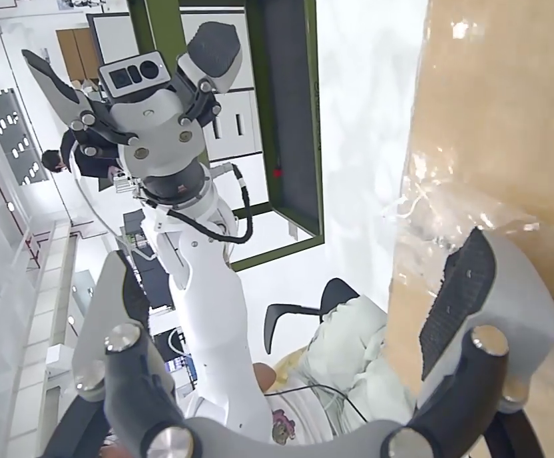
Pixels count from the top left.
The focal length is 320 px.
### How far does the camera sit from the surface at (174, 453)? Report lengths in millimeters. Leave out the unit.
56

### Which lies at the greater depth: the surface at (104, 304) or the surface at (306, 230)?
surface at (306, 230)

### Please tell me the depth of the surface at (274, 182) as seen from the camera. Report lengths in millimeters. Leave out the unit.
1076

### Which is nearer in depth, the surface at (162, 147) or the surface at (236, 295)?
surface at (162, 147)

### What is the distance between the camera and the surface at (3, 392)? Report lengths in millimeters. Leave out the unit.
5253

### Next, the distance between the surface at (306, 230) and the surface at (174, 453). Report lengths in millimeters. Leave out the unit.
866

